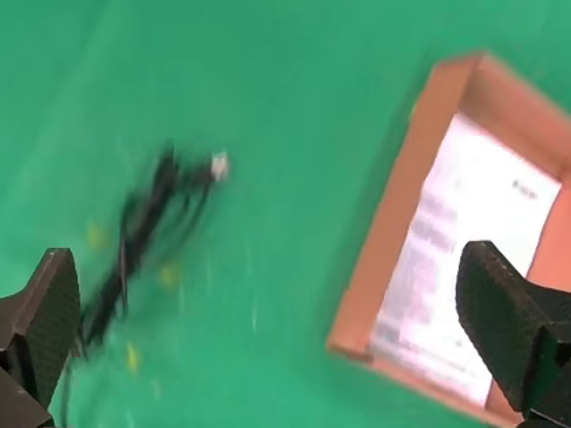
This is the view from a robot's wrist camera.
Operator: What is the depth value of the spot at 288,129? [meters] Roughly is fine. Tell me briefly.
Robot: Close to 0.46 metres.
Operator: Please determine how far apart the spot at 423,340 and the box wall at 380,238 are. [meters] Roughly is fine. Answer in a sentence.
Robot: They're about 0.09 metres apart.
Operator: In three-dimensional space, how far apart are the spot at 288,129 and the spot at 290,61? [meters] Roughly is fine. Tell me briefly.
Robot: approx 0.05 metres
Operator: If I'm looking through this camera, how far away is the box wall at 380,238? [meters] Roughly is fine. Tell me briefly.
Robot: Close to 0.48 metres.
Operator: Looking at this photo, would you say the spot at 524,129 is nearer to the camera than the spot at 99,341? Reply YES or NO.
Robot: NO
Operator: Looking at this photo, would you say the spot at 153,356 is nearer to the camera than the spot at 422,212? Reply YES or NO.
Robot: YES
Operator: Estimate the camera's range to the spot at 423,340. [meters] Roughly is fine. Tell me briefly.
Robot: Estimated at 0.50 metres.
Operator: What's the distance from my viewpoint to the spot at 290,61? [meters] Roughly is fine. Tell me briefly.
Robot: Around 0.46 metres.
